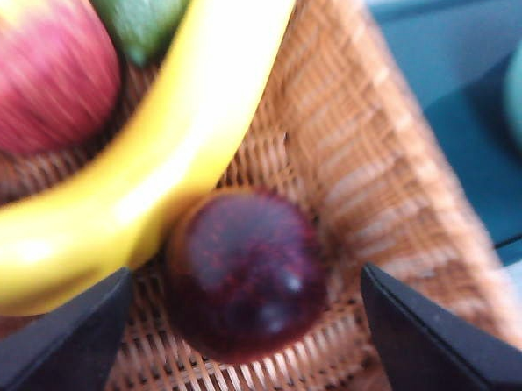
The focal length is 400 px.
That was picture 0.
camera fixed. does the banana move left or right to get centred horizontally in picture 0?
right
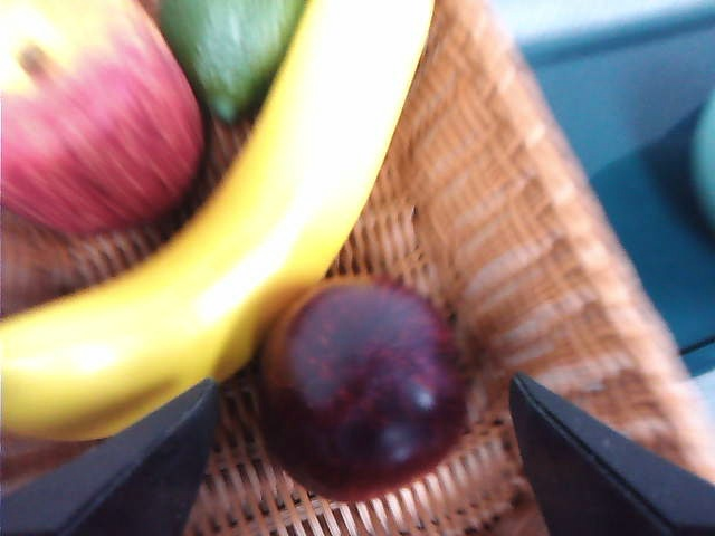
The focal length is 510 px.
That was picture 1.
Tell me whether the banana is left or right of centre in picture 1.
left
